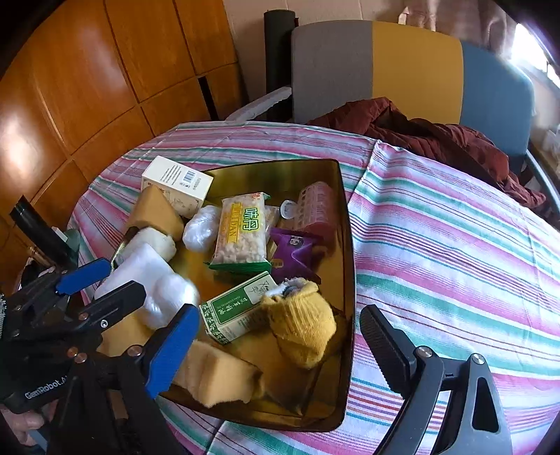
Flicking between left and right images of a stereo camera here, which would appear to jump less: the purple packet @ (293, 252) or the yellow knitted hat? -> The purple packet.
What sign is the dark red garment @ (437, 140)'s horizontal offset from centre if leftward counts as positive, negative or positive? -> Negative.
